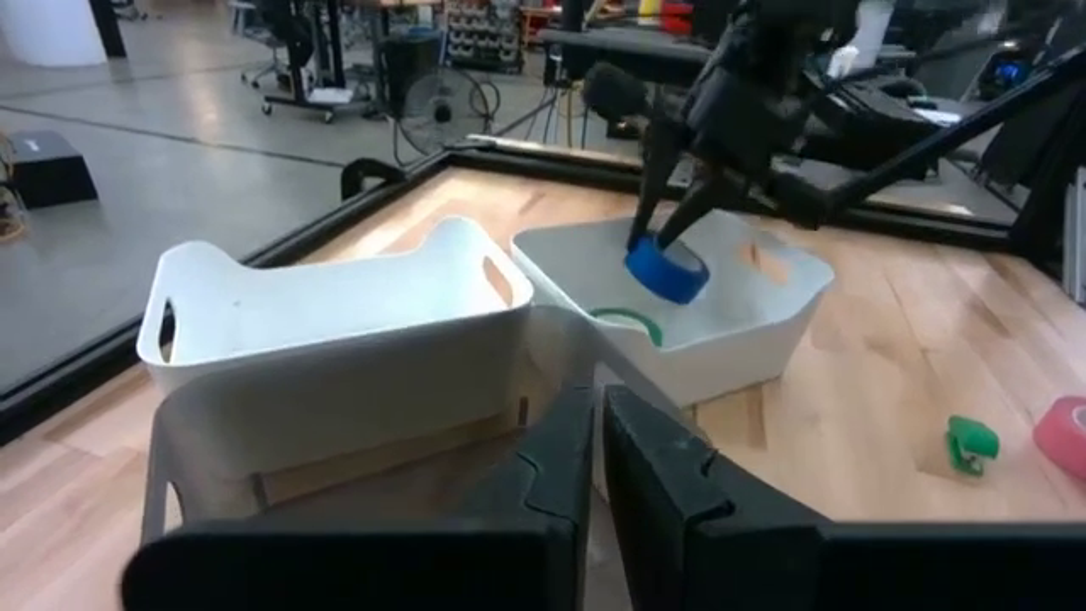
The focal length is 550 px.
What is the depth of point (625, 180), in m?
0.751
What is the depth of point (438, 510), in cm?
29.3
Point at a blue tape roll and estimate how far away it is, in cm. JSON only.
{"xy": [676, 280], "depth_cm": 40.4}
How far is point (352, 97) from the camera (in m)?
3.580
